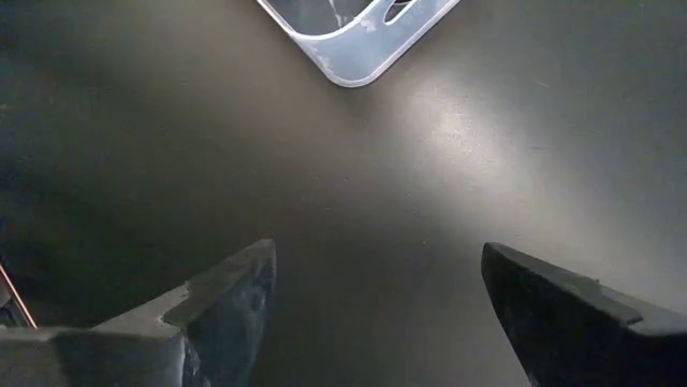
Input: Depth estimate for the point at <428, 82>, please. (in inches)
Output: 8.9 in
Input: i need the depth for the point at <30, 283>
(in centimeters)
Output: 28.4 cm
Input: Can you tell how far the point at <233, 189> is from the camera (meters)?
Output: 0.252 m
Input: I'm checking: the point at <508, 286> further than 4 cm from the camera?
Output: yes
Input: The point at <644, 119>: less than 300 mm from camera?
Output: yes
